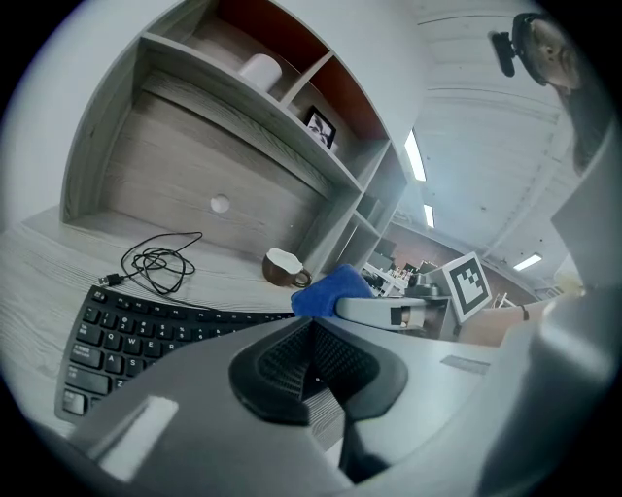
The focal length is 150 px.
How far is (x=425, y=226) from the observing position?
4.077m

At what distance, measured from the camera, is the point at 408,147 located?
62.27 inches

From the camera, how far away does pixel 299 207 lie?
1.567 feet

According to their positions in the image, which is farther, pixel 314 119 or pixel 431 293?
pixel 314 119

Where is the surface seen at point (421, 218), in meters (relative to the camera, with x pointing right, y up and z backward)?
(3.589, 0.885, -4.045)

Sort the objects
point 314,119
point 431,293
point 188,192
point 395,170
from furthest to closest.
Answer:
point 395,170 > point 314,119 > point 188,192 > point 431,293

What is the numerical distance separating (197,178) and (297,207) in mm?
301

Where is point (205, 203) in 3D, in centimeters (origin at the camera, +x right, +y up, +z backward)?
(-26.6, 10.9, -31.6)

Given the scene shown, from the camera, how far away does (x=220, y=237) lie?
0.371 meters

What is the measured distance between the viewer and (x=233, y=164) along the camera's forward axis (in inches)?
12.41

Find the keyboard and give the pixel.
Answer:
[136, 325]

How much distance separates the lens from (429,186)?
258.9cm

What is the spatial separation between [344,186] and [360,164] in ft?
0.332

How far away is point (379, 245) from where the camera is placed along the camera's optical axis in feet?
9.220

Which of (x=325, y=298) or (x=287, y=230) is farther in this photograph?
(x=287, y=230)

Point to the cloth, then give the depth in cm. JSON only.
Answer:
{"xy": [326, 292], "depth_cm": 18.2}

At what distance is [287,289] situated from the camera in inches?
14.39

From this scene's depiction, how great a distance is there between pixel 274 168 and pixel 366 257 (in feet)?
1.650

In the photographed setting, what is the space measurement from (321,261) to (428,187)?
12.084ft
